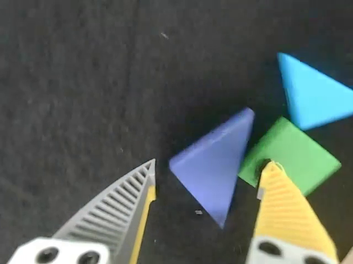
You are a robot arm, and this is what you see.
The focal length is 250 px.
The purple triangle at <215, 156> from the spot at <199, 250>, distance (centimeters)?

6.7

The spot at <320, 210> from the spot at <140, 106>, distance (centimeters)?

11.1

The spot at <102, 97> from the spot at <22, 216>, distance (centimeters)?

8.5

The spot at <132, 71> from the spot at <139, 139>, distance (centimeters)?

3.2

